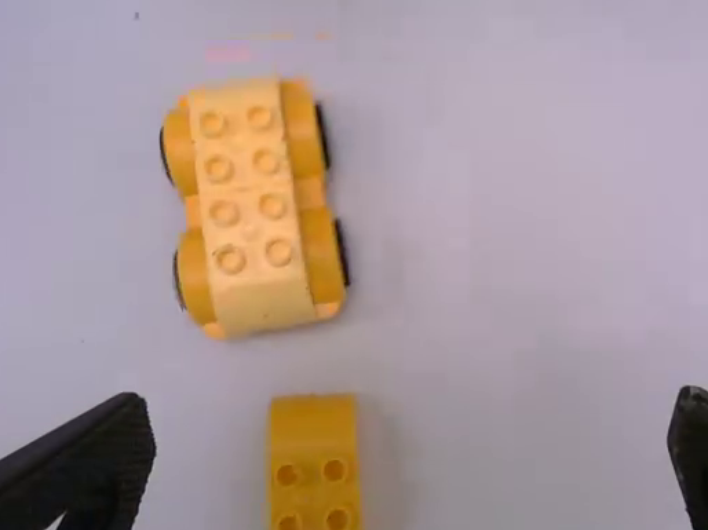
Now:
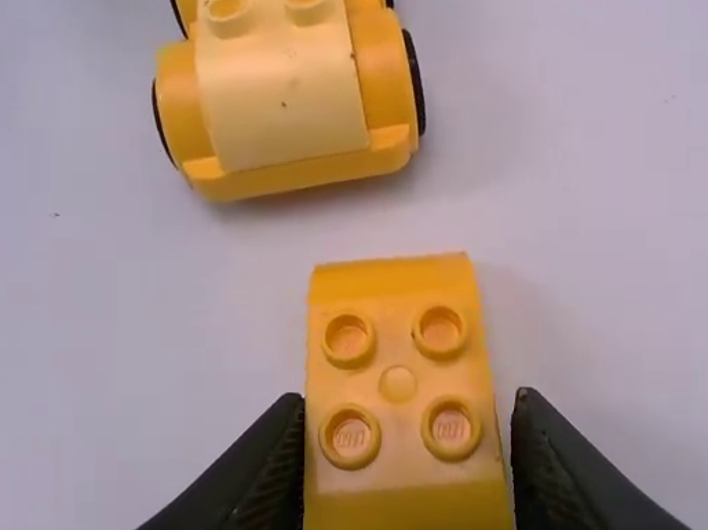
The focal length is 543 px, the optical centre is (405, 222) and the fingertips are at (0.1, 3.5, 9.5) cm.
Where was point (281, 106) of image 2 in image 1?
[264, 316]
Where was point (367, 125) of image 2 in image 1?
[313, 302]
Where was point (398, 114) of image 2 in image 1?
[332, 295]
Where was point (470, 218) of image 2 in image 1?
[375, 339]
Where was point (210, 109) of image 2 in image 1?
[216, 301]
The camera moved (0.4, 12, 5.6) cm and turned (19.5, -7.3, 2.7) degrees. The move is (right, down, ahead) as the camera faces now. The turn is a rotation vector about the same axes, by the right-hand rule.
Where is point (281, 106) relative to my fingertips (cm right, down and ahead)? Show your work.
In image 1: (264, 316)
Lens distortion: small
Corrected for the turn = (264, 316) rotated by (-19.5, 7.3, -2.7) degrees = (333, 528)
Shift in y = 528 - 106 = 422 px
Pixels from centre = 528 - 222 = 306 px
Depth = (focal length * move down - pixels from centre * move ahead) / shift = (543 * 12 - 306 * 5.6) / 422 = (6516 - 1713.6) / 422 = 4802.4 / 422 = 11.4 cm
Right of the camera = (x - centre x) * depth / focal length = (281 - 405) * 11.4 / 543 = -2.6 cm
Down from the camera = (y - centre y) * depth / focal length = (106 - 222) * 11.4 / 543 = -2.4 cm
Offset = (right, down, depth) - fingertips = (-2.6, -2.4, 11.4) - (0.1, 3.5, 9.5) = (-2.7, -5.9, 1.9) cm
Is that point where the fingertips would close? no
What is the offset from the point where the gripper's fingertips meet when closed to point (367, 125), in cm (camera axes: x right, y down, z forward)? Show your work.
In image 1: (313, 302)
Lens distortion: small
Corrected for the turn = (313, 302) rotated by (-19.5, 7.3, -2.7) degrees = (386, 510)
Shift in y = 510 - 125 = 385 px
Pixels from centre = 510 - 222 = 288 px
Depth = (focal length * move down - pixels from centre * move ahead) / shift = (543 * 12 - 288 * 5.6) / 385 = (6516 - 1612.8) / 385 = 4903.2 / 385 = 12.7 cm
Right of the camera = (x - centre x) * depth / focal length = (367 - 405) * 12.7 / 543 = -0.9 cm
Down from the camera = (y - centre y) * depth / focal length = (125 - 222) * 12.7 / 543 = -2.3 cm
Offset = (right, down, depth) - fingertips = (-0.9, -2.3, 12.7) - (0.1, 3.5, 9.5) = (-1.0, -5.8, 3.2) cm
Is that point where the fingertips would close? no
